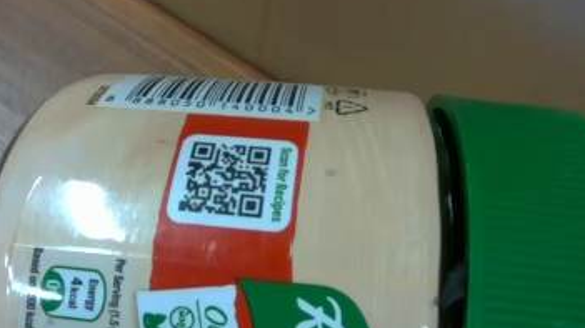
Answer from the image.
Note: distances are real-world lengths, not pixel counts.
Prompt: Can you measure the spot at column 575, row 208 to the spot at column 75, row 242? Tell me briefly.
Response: Approximately 62 mm.

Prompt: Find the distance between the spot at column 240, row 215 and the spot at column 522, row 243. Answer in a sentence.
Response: I get 34 mm.

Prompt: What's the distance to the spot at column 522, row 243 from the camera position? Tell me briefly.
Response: 65 mm.

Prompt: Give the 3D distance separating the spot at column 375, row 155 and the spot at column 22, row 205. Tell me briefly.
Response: About 46 mm.

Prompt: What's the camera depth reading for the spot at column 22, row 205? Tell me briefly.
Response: Looks like 67 mm.

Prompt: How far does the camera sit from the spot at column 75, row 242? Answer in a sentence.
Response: The camera is 65 mm from the spot at column 75, row 242.

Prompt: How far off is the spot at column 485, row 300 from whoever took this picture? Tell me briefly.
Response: Estimated at 62 mm.

